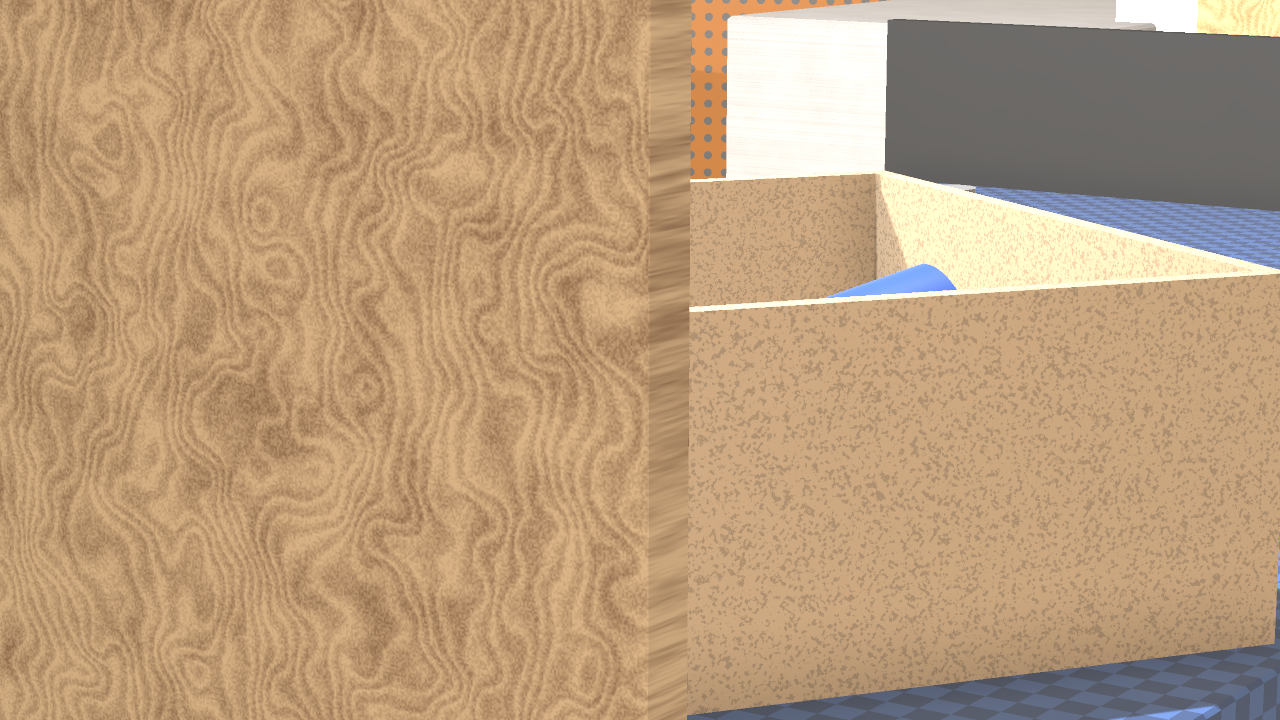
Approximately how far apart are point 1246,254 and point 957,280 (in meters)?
0.991

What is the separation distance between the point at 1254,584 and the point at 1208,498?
1.95 inches

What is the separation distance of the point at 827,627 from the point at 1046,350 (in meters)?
0.151

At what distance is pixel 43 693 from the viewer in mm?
943

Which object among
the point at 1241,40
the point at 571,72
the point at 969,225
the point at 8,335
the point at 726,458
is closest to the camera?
the point at 571,72

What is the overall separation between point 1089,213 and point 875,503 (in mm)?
1554

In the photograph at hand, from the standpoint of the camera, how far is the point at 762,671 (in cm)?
117.7

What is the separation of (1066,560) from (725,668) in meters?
0.164

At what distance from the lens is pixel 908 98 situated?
9.580 feet

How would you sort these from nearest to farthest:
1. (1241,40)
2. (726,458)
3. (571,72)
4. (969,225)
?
(571,72) < (726,458) < (969,225) < (1241,40)

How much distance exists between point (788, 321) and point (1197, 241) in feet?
4.681

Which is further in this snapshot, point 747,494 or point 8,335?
point 747,494

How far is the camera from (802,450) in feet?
3.825

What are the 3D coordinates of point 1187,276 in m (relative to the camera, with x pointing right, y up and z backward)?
(0.240, 0.037, -1.230)

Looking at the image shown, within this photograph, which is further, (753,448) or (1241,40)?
(1241,40)

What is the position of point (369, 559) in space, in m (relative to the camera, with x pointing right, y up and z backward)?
(-0.082, -0.060, -0.850)

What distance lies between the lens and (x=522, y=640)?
821 millimetres

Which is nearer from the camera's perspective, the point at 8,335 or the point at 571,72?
the point at 571,72

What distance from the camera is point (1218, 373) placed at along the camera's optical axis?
1.236 m

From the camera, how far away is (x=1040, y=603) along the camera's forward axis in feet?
4.010

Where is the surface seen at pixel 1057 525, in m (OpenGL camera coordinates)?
(0.181, -0.072, -1.219)

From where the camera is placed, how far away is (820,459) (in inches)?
46.06

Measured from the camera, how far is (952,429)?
3.907 ft
